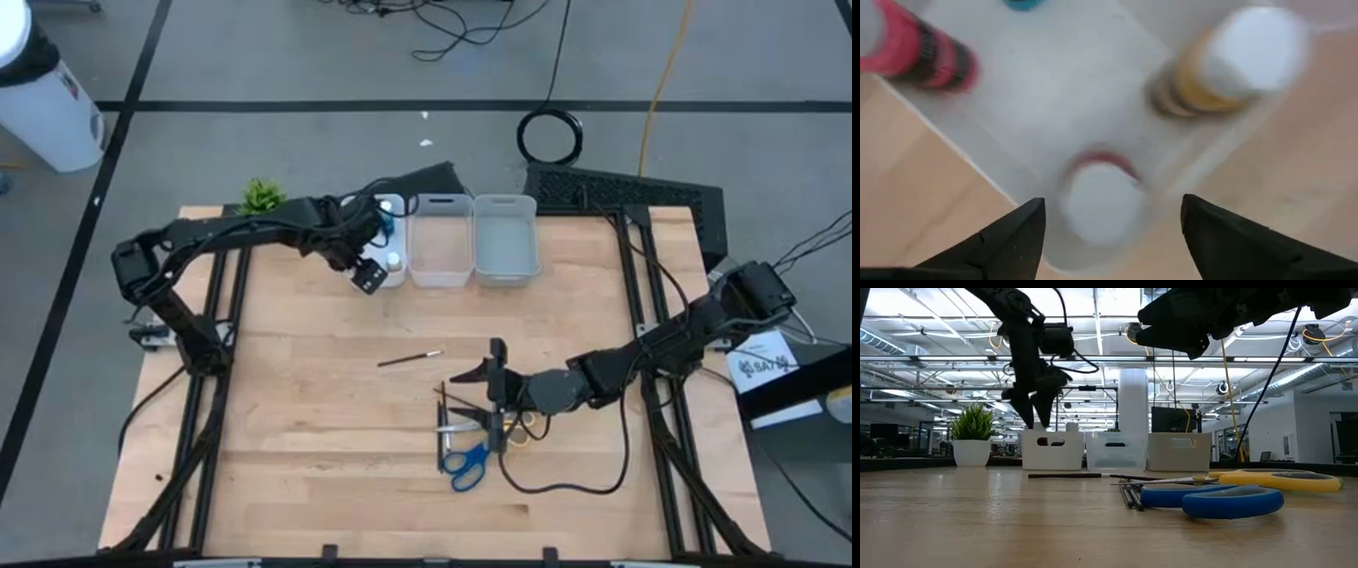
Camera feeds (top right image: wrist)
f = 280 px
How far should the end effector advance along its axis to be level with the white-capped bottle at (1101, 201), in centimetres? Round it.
2 centimetres
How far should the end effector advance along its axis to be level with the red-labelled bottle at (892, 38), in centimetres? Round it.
3 centimetres
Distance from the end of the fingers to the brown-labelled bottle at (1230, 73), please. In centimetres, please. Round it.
6 centimetres
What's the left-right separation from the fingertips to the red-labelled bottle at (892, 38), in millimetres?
91 millimetres left
